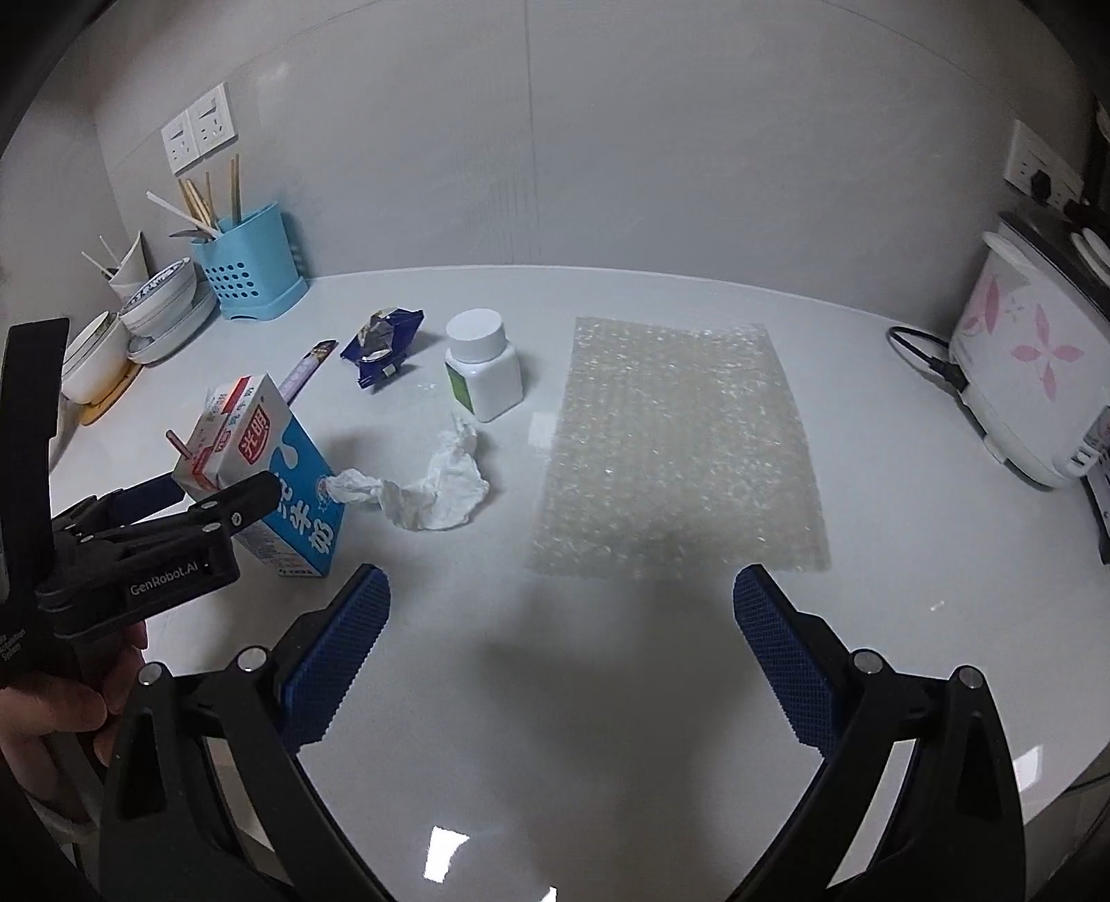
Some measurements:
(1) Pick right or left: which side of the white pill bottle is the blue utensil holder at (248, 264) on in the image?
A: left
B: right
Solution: A
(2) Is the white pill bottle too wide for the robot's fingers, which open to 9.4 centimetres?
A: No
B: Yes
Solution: A
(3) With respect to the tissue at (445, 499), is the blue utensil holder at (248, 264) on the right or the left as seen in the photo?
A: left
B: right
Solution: A
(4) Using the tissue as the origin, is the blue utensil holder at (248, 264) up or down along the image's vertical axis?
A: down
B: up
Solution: B
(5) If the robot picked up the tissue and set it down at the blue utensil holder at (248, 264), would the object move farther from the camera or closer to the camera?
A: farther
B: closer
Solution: A
